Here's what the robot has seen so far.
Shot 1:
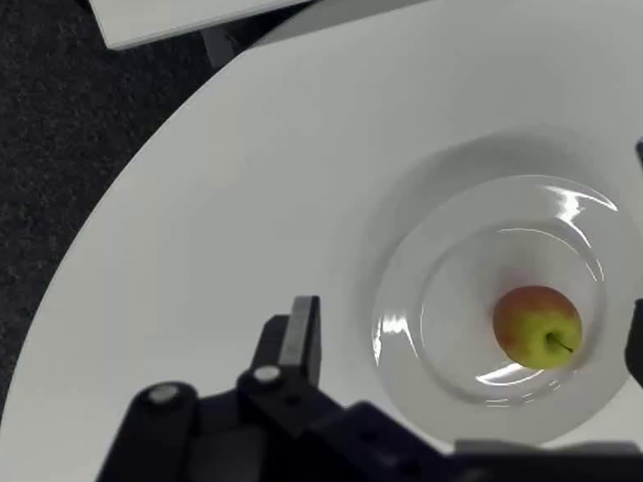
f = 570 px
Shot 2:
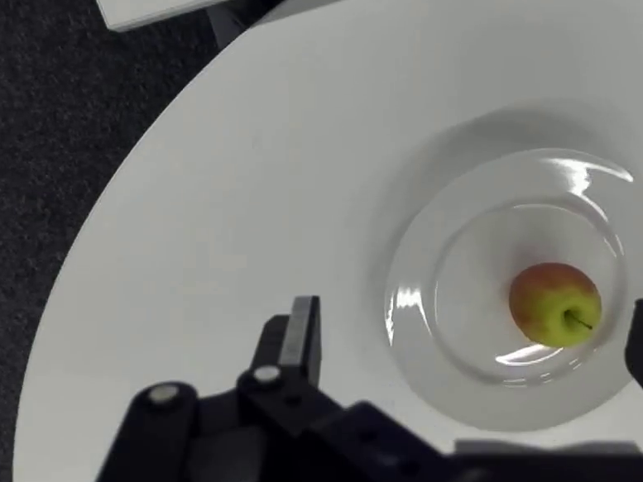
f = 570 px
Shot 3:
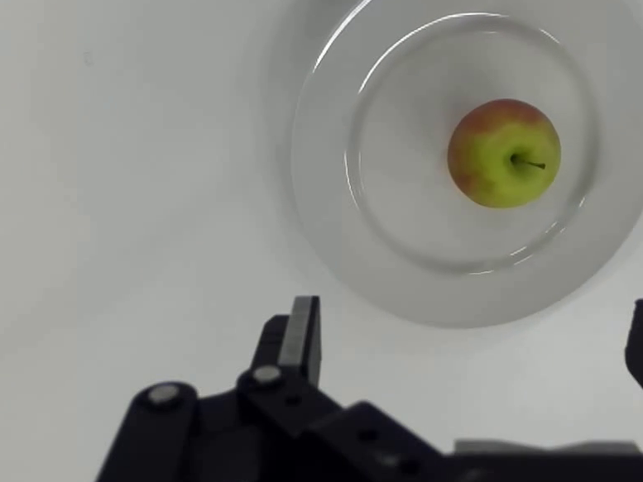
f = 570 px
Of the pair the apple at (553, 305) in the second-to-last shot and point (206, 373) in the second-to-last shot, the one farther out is point (206, 373) in the second-to-last shot.
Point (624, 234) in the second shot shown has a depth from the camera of 46cm.
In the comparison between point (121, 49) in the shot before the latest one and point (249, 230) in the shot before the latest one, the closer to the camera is point (249, 230) in the shot before the latest one.
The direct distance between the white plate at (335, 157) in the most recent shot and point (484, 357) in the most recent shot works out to 21cm.
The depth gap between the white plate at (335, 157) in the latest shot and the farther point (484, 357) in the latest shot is 7cm.
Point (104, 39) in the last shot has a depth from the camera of 37cm.
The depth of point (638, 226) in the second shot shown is 46cm.
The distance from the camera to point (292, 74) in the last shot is 38cm.
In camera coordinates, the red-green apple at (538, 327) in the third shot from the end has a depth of 42cm.
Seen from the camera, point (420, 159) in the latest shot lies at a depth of 39cm.
